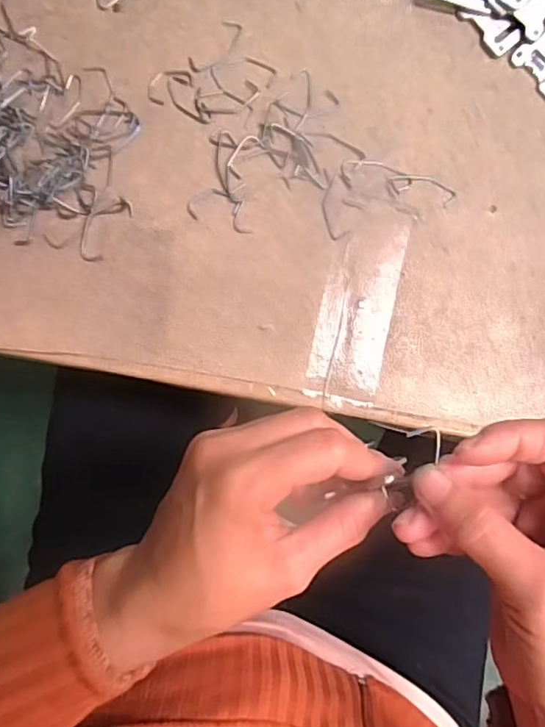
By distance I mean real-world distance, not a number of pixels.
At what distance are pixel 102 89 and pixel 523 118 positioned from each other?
0.904 ft

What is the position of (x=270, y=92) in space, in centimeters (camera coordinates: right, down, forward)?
(-0.1, -17.5, 36.1)

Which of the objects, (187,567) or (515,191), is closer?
(187,567)

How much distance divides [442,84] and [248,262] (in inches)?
7.03

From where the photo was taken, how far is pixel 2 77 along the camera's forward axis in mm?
351

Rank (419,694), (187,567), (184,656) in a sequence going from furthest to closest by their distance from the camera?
(419,694) → (184,656) → (187,567)

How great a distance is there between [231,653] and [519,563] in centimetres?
21.3

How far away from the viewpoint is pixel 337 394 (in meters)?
0.35

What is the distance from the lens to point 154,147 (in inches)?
14.02

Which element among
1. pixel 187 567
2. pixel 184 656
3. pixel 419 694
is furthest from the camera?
pixel 419 694

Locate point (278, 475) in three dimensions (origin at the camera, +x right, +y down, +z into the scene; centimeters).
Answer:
(0.2, 4.3, 22.3)

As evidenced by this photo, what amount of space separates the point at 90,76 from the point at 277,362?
0.22m

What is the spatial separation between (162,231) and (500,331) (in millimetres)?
223

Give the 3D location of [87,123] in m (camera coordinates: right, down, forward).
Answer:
(-0.115, -0.150, 0.352)

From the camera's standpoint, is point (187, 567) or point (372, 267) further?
point (372, 267)

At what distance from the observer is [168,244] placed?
0.35 meters

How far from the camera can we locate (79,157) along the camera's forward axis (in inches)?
13.75

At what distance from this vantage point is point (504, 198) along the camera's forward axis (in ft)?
1.21

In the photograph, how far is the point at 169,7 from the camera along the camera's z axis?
36.3cm

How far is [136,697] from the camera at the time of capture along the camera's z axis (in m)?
0.33

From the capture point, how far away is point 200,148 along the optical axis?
0.36 metres

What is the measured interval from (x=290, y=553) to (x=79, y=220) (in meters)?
0.24
